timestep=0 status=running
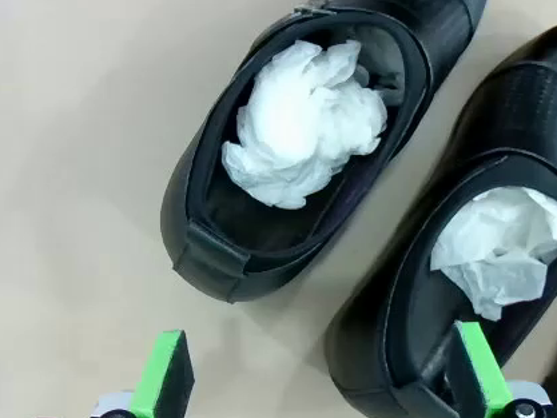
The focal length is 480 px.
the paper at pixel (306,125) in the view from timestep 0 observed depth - 19.5 centimetres.
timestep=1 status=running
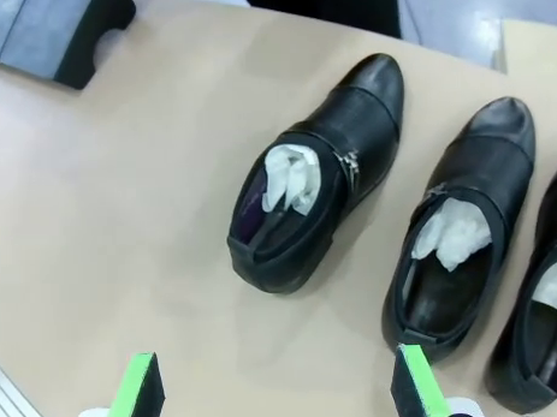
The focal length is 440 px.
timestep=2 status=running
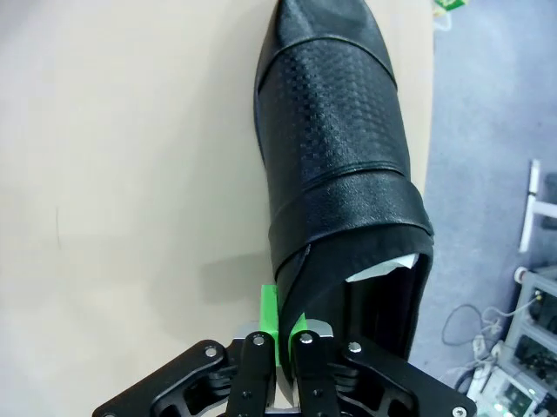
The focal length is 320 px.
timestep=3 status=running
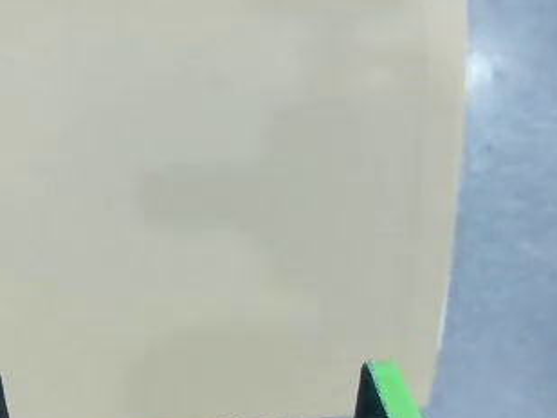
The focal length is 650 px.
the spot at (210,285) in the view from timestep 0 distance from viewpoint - 19.2 centimetres.
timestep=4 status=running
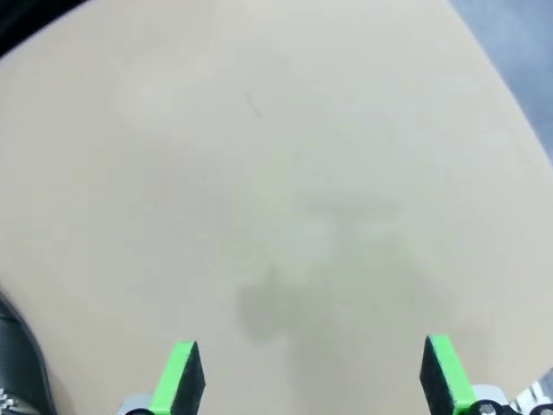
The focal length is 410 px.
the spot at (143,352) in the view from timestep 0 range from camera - 24.8 centimetres.
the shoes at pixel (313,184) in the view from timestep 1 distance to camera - 37.8 centimetres.
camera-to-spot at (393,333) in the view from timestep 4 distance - 34.8 centimetres.
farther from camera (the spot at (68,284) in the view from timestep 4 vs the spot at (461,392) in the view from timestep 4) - The spot at (68,284) in the view from timestep 4.
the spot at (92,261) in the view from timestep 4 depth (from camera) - 35.4 centimetres.
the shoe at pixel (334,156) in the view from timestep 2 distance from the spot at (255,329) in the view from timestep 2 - 7.0 centimetres.
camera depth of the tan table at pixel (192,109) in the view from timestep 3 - 35.8 centimetres.
